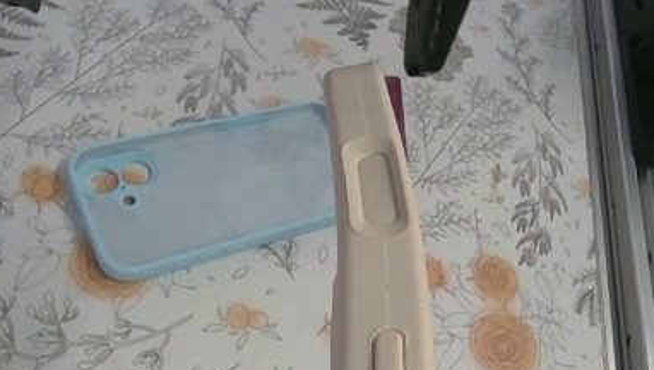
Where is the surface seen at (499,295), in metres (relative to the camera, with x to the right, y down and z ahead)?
(0.095, 0.061, 0.401)

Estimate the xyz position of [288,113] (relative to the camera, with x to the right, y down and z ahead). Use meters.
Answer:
(-0.022, -0.040, 0.439)

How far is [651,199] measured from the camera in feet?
1.538

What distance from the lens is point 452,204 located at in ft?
1.415

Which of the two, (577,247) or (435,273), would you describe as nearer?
(435,273)

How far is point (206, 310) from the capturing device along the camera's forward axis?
1.169ft

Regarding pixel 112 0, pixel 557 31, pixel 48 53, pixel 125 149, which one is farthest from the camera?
pixel 557 31

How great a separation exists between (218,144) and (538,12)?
0.913 ft

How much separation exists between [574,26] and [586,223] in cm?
18.0

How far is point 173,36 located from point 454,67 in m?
0.181

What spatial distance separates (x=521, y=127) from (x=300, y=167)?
157mm

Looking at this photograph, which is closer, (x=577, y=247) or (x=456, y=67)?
(x=577, y=247)

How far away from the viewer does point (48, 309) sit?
340mm

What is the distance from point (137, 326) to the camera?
1.131ft

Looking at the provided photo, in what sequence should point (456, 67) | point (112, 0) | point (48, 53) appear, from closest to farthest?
point (48, 53), point (112, 0), point (456, 67)

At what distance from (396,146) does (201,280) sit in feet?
0.852

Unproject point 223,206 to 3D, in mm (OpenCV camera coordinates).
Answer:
(-53, 12, 391)

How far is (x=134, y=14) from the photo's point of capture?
0.459m

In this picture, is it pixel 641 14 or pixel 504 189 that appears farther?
pixel 641 14

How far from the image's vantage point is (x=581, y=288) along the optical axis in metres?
0.417

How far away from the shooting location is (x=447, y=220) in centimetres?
42.4

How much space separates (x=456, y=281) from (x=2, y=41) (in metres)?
0.280

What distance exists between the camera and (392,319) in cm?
8.9
